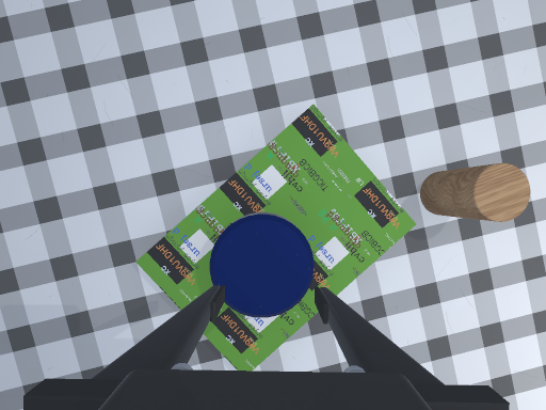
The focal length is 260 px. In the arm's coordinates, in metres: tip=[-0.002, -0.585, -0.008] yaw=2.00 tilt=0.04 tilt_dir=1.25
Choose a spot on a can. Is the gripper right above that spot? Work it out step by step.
Can: at (262, 265)
Where the gripper would land: (267, 258)
Gap right in the picture: about -0.003 m
Gap up in the picture: about -0.005 m
Picture right, in the arm's axes = (cos(yaw), sin(yaw)) = (cos(2.00), sin(2.00)) = (-0.416, 0.909)
Picture up, in the arm's axes = (-sin(yaw), cos(yaw)) = (-0.909, -0.416)
Move = gap right * picture right + gap up * picture up = -0.003 * (-0.416, 0.909) + (-0.005) * (-0.909, -0.416) = (0.006, -0.001) m
Goal = tip + move = (-0.002, -0.585) + (0.006, -0.001) = (0.004, -0.586) m
Distance to move = sqrt(0.006^2 + (-0.001)^2) = 0.006 m
Lined up (within 0.02 m)? 0.006 < 0.02, so yes
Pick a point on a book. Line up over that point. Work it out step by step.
Book: at (305, 195)
Where the gripper would land: (267, 258)
Gap right in the picture: about 0.034 m
Gap up in the picture: about 0.051 m
Picture right, in the arm's axes = (cos(yaw), sin(yaw)) = (cos(2.00), sin(2.00)) = (-0.416, 0.909)
Picture up, in the arm's axes = (-sin(yaw), cos(yaw)) = (-0.909, -0.416)
Move = gap right * picture right + gap up * picture up = 0.034 * (-0.416, 0.909) + 0.051 * (-0.909, -0.416) = (-0.061, 0.010) m
Goal = tip + move = (-0.002, -0.585) + (-0.061, 0.010) = (-0.063, -0.575) m
Distance to move = sqrt((-0.061)^2 + 0.010^2) = 0.062 m
Already lined up (within 0.02 m)? 0.062 >= 0.02, so no
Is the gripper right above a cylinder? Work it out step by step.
Cylinder: at (477, 192)
Where the gripper would land: (267, 258)
Gap right in the picture: about 0.157 m
Gap up in the picture: about 0.057 m
Picture right, in the arm's axes = (cos(yaw), sin(yaw)) = (cos(2.00), sin(2.00)) = (-0.416, 0.909)
Picture up, in the arm's axes = (-sin(yaw), cos(yaw)) = (-0.909, -0.416)
Move = gap right * picture right + gap up * picture up = 0.157 * (-0.416, 0.909) + 0.057 * (-0.909, -0.416) = (-0.117, 0.119) m
Goal = tip + move = (-0.002, -0.585) + (-0.117, 0.119) = (-0.119, -0.466) m
Distance to move = sqrt((-0.117)^2 + 0.119^2) = 0.167 m
Lined up (within 0.02 m)? 0.167 >= 0.02, so no
